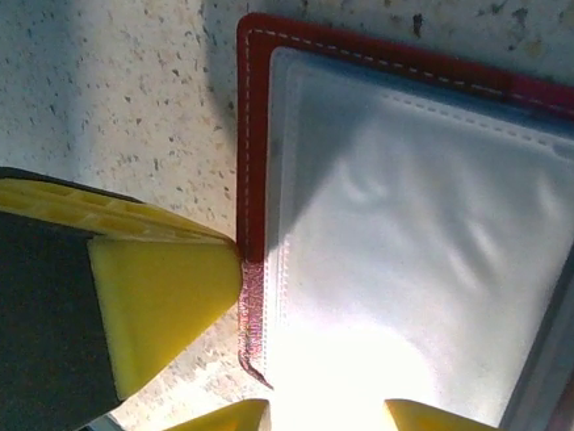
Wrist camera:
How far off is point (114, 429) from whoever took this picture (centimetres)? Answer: 31.8
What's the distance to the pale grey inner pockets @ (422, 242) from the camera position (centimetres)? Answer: 8.7
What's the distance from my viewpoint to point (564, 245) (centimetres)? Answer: 6.9
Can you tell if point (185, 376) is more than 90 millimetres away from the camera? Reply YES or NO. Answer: YES
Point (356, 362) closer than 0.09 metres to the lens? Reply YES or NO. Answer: NO
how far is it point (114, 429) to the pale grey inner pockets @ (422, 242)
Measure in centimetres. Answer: 29.4
